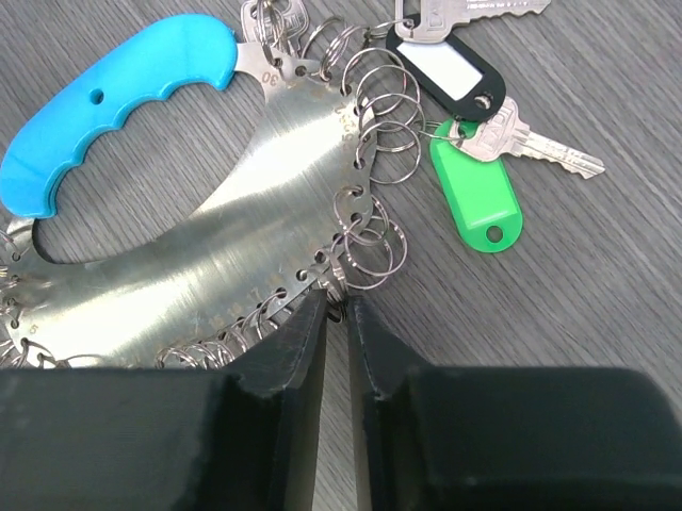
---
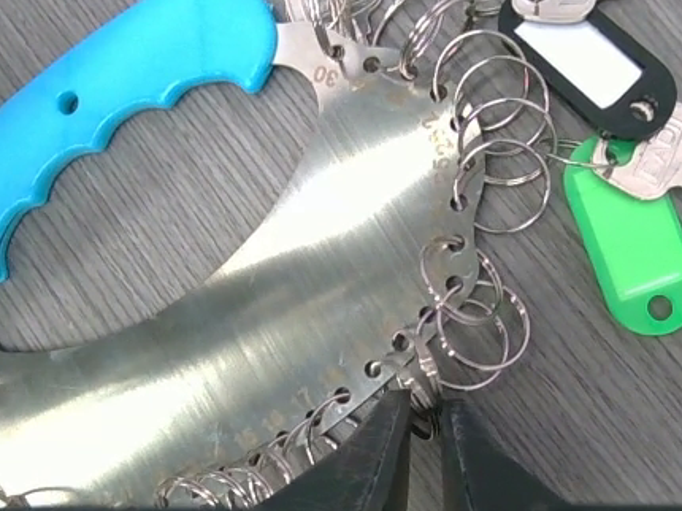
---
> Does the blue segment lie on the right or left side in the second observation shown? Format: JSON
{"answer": "left"}
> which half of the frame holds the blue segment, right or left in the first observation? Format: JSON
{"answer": "left"}
